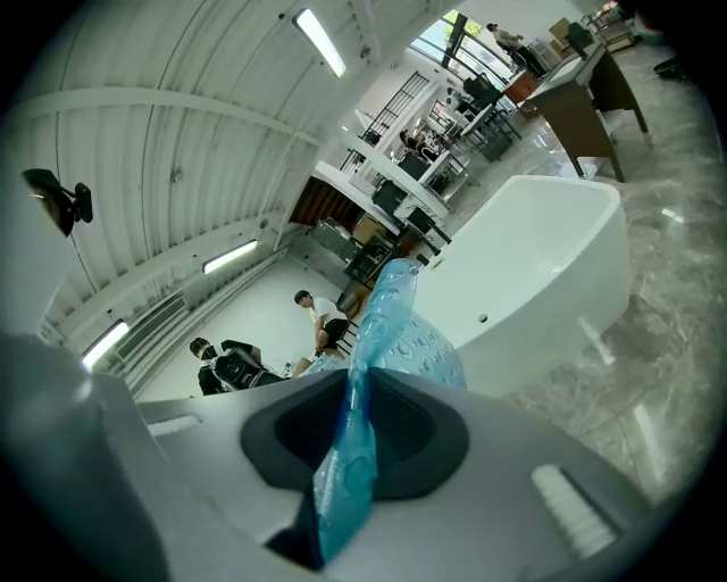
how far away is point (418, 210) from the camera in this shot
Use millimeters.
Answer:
2529 millimeters
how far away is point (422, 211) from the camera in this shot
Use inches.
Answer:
99.5 inches
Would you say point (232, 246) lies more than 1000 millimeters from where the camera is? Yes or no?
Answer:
yes
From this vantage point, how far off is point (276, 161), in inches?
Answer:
88.5 inches
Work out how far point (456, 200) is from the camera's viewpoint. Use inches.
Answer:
106.5 inches
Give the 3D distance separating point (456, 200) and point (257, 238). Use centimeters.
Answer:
384.3 centimeters
